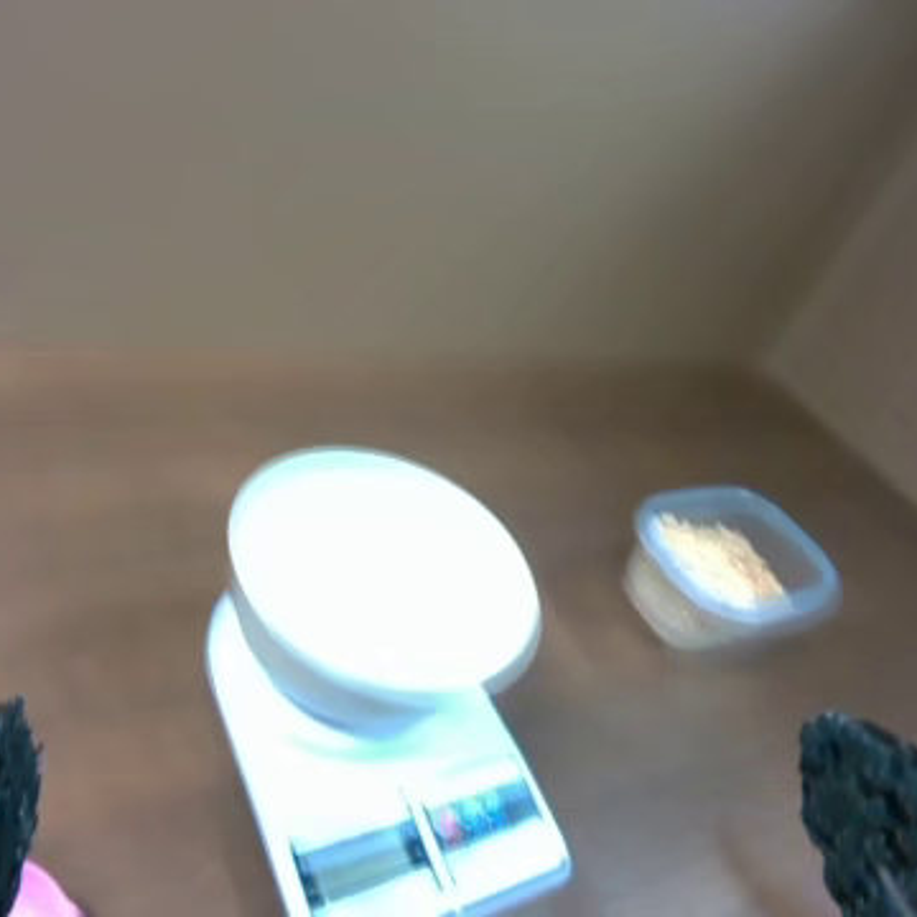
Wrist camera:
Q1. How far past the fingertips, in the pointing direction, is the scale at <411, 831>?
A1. ~217 millimetres

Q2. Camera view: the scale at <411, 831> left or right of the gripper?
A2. left

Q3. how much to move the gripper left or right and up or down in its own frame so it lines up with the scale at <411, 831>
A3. left: 13 millimetres, down: 275 millimetres

